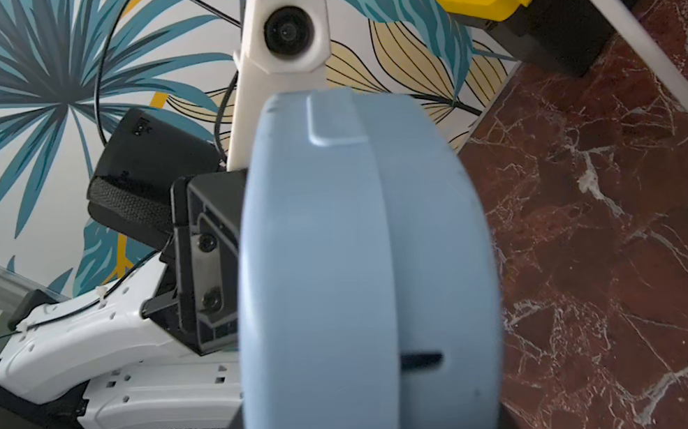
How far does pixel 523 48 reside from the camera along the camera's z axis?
0.552m

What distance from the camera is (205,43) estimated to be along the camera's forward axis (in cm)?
60.9

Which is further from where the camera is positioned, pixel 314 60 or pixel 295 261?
pixel 314 60

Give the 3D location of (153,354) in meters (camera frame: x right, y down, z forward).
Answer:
(-0.142, 0.095, 0.380)

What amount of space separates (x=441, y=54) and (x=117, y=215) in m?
0.542

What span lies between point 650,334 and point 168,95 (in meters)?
0.584

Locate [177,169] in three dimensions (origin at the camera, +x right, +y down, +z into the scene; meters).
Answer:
(-0.093, -0.026, 0.269)

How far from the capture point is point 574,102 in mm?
520

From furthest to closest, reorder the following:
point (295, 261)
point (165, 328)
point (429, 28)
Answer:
point (429, 28) > point (165, 328) > point (295, 261)

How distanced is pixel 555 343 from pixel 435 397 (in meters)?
0.401

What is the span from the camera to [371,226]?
0.231 ft

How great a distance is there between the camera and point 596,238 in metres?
0.429

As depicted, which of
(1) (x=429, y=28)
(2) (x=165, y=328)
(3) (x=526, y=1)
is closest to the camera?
(2) (x=165, y=328)

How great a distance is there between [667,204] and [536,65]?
0.885 feet

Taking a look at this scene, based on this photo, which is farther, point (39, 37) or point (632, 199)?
point (39, 37)

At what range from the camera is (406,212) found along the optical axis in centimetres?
7.3

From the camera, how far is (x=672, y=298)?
0.356 meters

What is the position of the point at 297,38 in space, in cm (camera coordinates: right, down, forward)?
(-2.0, -7.3, 20.0)

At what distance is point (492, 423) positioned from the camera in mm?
74

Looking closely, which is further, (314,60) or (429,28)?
(429,28)

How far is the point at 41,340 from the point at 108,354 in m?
0.065

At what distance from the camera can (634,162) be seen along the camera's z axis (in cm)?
42.7

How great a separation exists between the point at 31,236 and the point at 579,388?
0.674 m
